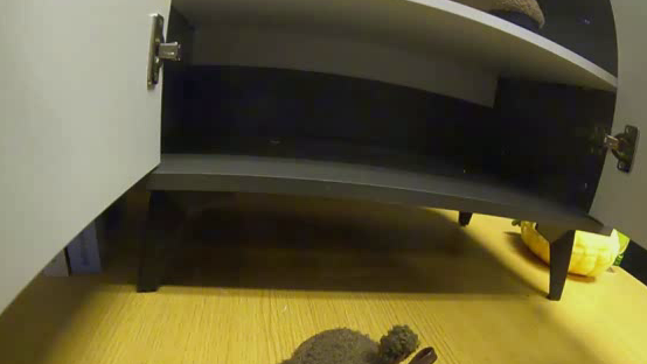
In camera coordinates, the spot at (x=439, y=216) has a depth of 65.4 cm.
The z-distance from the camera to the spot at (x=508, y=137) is 56.5 cm.
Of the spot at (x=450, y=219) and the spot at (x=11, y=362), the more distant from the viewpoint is the spot at (x=450, y=219).
